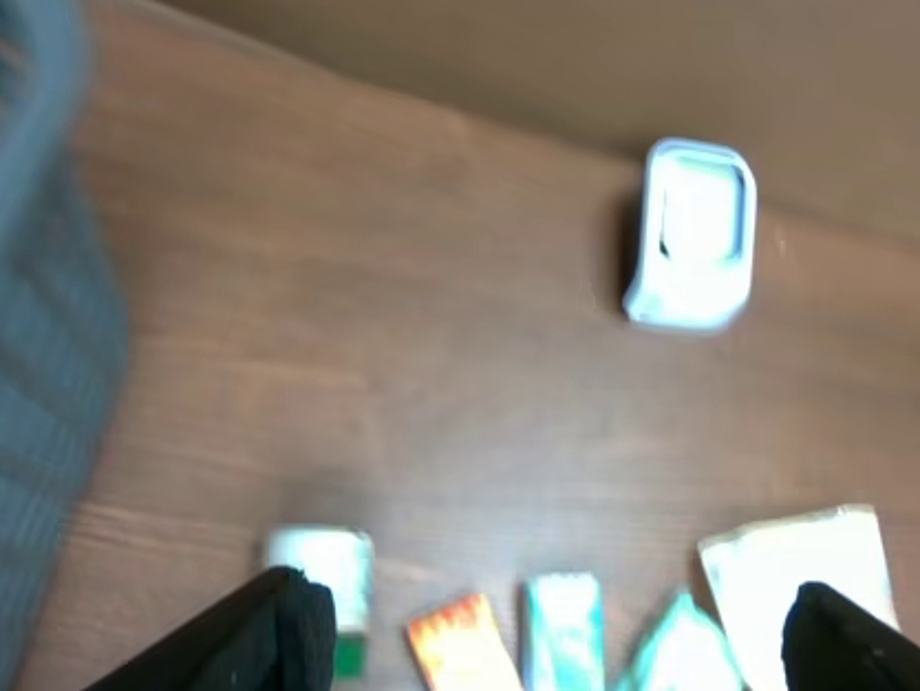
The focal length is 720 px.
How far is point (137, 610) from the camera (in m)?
0.44
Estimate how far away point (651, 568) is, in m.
0.53
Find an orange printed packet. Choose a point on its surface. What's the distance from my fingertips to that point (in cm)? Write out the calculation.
Where the fingertips would meet: pixel (548, 611), depth ~ 9.5 cm
Orange printed packet: pixel (466, 663), depth ~ 45.0 cm
Ahead = object depth - fingertip depth = 45.0 - 9.5 = 35.5 cm
Right of the fingertips ~ -5.5 cm
Down from the fingertips ~ 15.9 cm
Total distance = sqrt(ahead**2 + right**2 + down**2) = sqrt(35.5**2 + (-5.5)**2 + 15.9**2) = 39.3 cm
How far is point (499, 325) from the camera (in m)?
0.56
